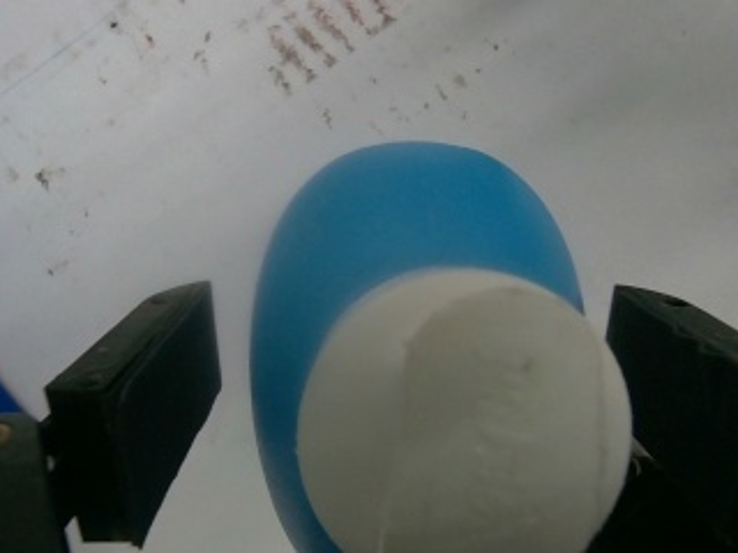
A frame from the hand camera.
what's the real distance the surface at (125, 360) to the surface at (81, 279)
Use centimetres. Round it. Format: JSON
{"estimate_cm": 19}
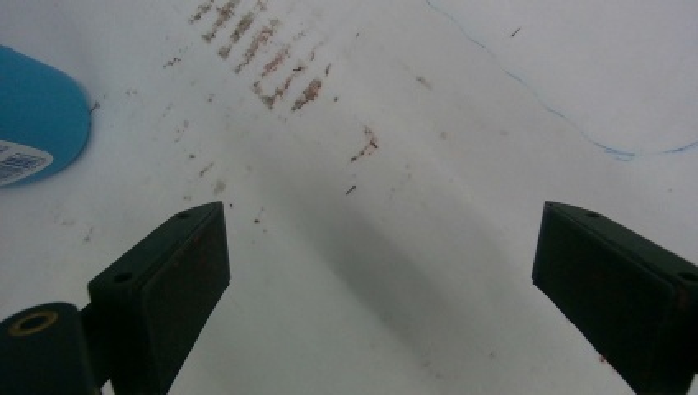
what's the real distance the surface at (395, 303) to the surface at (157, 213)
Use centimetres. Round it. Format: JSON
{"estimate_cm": 11}
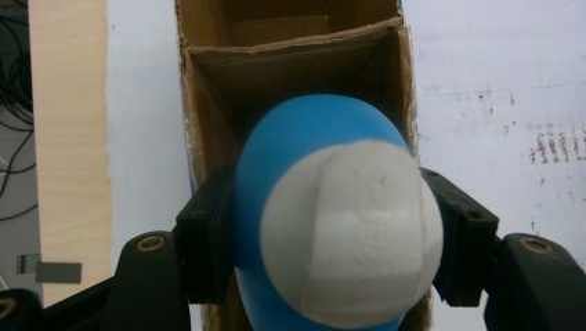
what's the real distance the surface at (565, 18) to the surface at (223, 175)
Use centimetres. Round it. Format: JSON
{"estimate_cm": 39}
